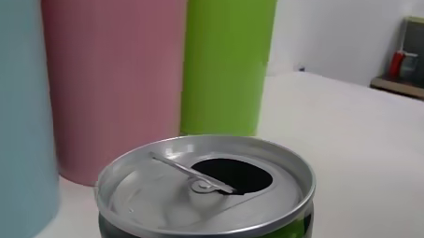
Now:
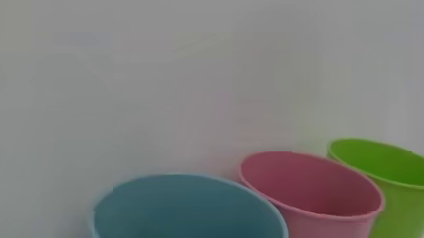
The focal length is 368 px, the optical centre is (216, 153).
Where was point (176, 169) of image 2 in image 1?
out of view
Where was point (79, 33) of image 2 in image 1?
out of view
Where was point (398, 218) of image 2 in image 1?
[229, 14]
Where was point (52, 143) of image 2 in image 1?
out of view
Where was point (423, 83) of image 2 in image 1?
out of view
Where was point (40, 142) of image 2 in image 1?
out of view
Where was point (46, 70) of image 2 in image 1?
out of view
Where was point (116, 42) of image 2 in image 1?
out of view
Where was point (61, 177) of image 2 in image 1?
out of view
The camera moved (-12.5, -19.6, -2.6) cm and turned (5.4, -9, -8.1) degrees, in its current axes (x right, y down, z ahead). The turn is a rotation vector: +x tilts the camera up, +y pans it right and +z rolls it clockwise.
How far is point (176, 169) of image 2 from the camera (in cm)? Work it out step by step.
Same point in image 1: out of view, so can't triangulate
Depth by eye ≈ 44.1 cm
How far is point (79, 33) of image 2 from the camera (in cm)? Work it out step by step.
Same point in image 1: out of view, so can't triangulate
Depth by eye ≈ 31.9 cm
